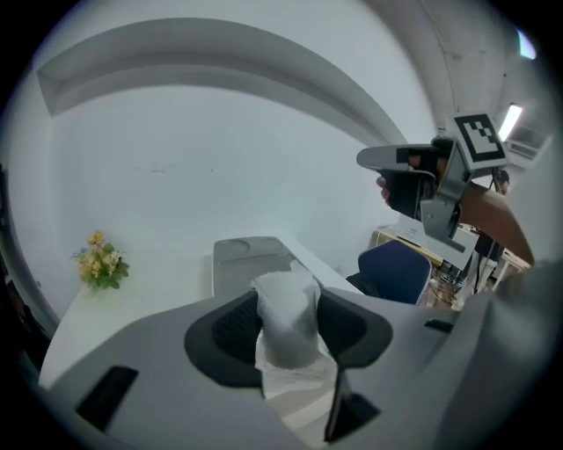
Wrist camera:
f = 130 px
[request] Is distance camera to pixel 326,279 smaller than 260 millimetres?
(A) Yes (B) No
[reply] B
[request] Are the camera and pixel 383,229 separated by more than 500 millimetres?
(A) No (B) Yes
[reply] B
[request] Which is nearer to the camera, would you say: pixel 218,132 or pixel 253,275?
(A) pixel 218,132 (B) pixel 253,275
[reply] B
[request] Depth check: which is nearer the camera, pixel 249,273 or pixel 307,221?
(A) pixel 249,273 (B) pixel 307,221
[reply] A
[request] Can you tell how far pixel 357,295 is from the camera?
(A) 45 millimetres (B) 83 millimetres
[reply] B
[request] Could you work out the distance between pixel 357,295 and pixel 307,221?
(A) 314 millimetres (B) 564 millimetres
[reply] B
